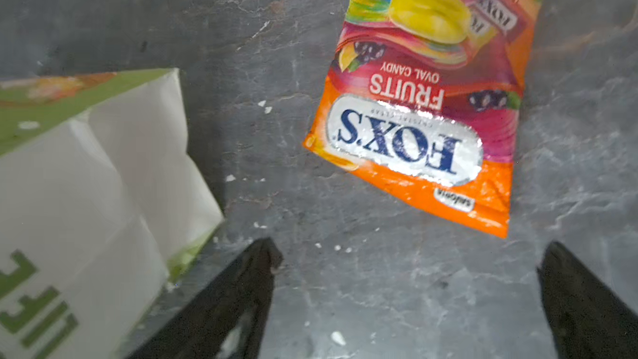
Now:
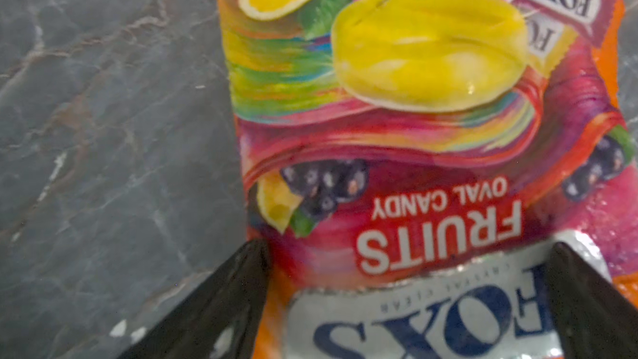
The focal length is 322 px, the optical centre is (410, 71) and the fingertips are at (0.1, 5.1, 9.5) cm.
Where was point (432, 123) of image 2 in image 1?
[416, 39]
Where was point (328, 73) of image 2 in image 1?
[385, 10]
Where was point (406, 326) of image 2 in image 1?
[377, 125]
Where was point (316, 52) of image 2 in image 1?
[384, 1]
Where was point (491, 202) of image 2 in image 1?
[429, 84]
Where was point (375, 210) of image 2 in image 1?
[382, 66]
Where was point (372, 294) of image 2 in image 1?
[370, 102]
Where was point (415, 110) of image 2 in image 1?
[411, 32]
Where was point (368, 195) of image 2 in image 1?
[382, 59]
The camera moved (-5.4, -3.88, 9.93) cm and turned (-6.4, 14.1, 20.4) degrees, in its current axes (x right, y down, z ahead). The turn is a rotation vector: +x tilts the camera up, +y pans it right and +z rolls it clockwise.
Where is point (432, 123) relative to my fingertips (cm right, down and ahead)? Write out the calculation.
In image 1: (416, 39)
Lens distortion: small
Without the rotation = (416, 39) rotated by (6.4, -14.1, -20.4) degrees = (318, 16)
Shift in x = 318 - 432 = -114 px
Pixels from centre = 318 - 410 = -92 px
Depth = (focal length * move right - pixels from centre * move ahead) / shift = (322 * (-5.4) - (-92) * 9.93) / (-114) = (-1738.8 - (-913.56)) / (-114) = -825.24 / (-114) = 7.2 cm
Right of the camera = (x - centre x) * depth / focal length = (432 - 410) * 7.2 / 322 = 0.5 cm
Down from the camera = (y - centre y) * depth / focal length = (123 - 71) * 7.2 / 322 = 1.2 cm
From the fingertips = (right, down, depth) - fingertips = (0.5, 1.2, 7.2) - (0.1, 5.1, 9.5) = (0.4, -3.9, -2.3) cm
Between the fingers? no
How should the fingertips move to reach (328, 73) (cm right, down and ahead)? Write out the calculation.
In image 1: (385, 10)
Lens distortion: small, but non-square pixels can throw off triangulation
Estimated depth ≈ 8.3 cm
Right of the camera = (x - centre x) * depth / focal length = (328 - 410) * 8.3 / 322 = -2.1 cm
Down from the camera = (y - centre y) * depth / focal length = (73 - 71) * 8.3 / 322 = 0.1 cm
From the fingertips = (right, down, depth) - fingertips = (-2.1, 0.1, 8.3) - (0.1, 5.1, 9.5) = (-2.2, -5.0, -1.2) cm
Between the fingers? no
